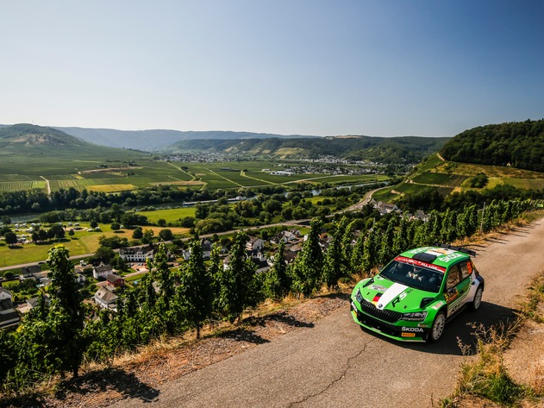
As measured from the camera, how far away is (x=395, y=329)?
8.22 meters

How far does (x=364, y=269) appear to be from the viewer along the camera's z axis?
56.4 ft

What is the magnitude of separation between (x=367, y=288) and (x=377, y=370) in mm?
2532

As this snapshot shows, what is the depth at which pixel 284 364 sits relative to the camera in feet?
24.1

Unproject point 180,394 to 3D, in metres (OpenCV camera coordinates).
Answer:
(-1.90, 3.95, 6.18)

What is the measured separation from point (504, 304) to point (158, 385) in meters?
12.1

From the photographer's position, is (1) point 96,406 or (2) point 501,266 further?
(2) point 501,266

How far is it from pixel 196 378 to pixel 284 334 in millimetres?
3026

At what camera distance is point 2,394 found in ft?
20.1

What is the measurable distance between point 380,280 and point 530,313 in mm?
5218

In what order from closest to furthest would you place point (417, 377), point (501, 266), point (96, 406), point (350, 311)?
1. point (96, 406)
2. point (417, 377)
3. point (350, 311)
4. point (501, 266)

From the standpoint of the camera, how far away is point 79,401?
19.5 ft

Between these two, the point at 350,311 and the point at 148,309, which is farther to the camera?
the point at 148,309

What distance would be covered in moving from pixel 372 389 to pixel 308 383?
55.3 inches

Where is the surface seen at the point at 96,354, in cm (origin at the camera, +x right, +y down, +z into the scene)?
(-517, 446, 873)

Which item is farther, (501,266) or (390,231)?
(390,231)

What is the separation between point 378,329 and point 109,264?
67838 millimetres

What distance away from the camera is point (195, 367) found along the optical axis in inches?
282

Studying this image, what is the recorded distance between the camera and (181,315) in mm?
9837

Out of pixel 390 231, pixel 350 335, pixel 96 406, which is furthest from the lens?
pixel 390 231

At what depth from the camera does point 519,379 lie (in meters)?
6.91

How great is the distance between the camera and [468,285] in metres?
10.0

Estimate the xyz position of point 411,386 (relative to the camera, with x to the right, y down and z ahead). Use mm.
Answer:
(3105, 4063, 6812)
